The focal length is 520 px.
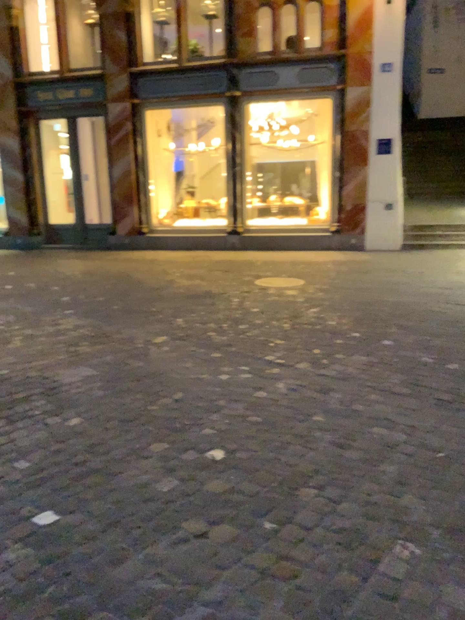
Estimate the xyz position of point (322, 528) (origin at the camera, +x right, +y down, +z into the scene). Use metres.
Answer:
(0.35, 0.86, 1.99)

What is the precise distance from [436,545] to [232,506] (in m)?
0.78

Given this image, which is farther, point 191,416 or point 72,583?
point 191,416

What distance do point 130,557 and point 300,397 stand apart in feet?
5.49

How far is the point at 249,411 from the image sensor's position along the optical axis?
307 cm

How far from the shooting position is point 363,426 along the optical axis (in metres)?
2.86

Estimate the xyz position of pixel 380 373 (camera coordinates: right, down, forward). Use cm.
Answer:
(106, 50, 369)

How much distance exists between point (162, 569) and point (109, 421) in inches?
50.0

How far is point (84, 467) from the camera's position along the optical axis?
244 centimetres

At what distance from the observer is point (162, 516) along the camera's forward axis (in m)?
2.07

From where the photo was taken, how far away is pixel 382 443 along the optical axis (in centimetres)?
266

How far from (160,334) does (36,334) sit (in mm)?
1114

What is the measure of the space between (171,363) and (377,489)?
2040 millimetres

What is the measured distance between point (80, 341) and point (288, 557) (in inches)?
122

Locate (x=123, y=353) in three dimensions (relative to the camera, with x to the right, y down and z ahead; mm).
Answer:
(-865, 404, 4156)

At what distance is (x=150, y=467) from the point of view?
2.44m

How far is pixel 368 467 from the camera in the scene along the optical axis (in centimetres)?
243

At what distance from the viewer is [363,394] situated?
330 cm

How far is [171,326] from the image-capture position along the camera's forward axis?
4914 millimetres
